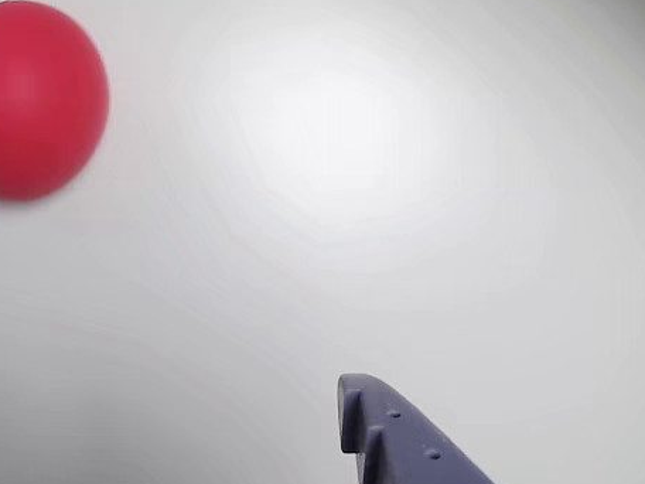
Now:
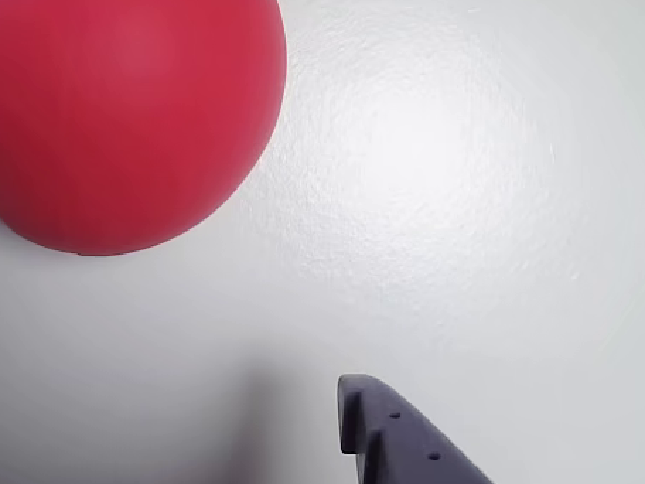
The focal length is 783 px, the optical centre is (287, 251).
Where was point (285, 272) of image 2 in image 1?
[143, 202]
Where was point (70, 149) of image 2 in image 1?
[2, 141]
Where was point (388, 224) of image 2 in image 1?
[199, 164]
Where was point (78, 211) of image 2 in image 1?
[12, 173]
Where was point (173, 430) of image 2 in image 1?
[91, 309]
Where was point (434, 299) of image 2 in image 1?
[235, 205]
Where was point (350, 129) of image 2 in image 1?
[169, 112]
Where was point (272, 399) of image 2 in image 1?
[146, 280]
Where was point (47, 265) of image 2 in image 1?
[8, 221]
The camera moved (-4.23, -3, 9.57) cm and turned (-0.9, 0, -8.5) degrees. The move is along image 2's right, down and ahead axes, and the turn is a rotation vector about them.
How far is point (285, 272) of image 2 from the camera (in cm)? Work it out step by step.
Same point in image 1: (143, 202)
Lens distortion: small
With the camera's turn undone = (143, 202) rotated by (0.9, 0, 8.5) degrees = (153, 169)
Shift in x = 153 − 285 = -132 px
Pixels from centre = 153 − 287 = -134 px
Depth = (focal length × move right − pixels from centre × move ahead) / shift = (783 × (-4.23) − (-134) × 9.57) / (-132) = (-3312.09 − (-1282.38)) / (-132) = -2029.71 / (-132) = 15.4 cm
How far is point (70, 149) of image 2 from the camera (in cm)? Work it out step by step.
Same point in image 1: (2, 141)
Lens distortion: too large to triangulate
Depth ≈ 9.7 cm
